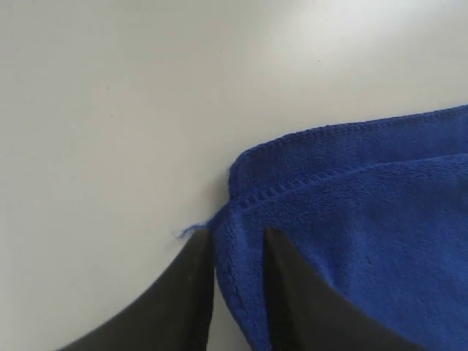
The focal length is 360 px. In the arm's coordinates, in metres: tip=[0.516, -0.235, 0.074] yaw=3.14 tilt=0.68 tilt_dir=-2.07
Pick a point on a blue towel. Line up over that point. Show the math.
Blue towel: pixel (368, 197)
Going straight down, the gripper lands at: (213, 253)
Offset right in the picture ≈ 0.079 m
Offset up in the picture ≈ 0.026 m
Picture right, in the arm's axes = (cos(yaw), sin(yaw)) = (cos(3.14), sin(3.14)) = (-1.000, 0.002)
Picture up, in the arm's axes = (-sin(yaw), cos(yaw)) = (-0.002, -1.000)
Move = offset right · picture right + offset up · picture up = 0.079 · (-1.000, 0.002) + 0.026 · (-0.002, -1.000) = (-0.079, -0.026) m
Target = tip + move = (0.516, -0.235) + (-0.079, -0.026) = (0.437, -0.261) m
Distance to move = √((-0.079)² + (-0.026)²) = 0.083 m
Lined up before the move (within 0.02 m)? 0.083 ≥ 0.02, so no
